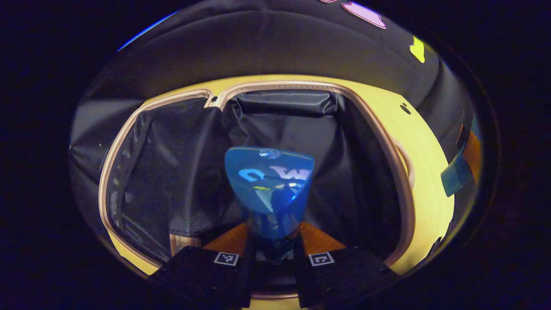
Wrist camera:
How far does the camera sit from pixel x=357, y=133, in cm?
18.9 cm
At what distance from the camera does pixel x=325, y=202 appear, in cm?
17.9 cm
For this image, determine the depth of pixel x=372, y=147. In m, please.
0.162 m
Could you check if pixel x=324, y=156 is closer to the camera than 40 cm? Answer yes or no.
yes
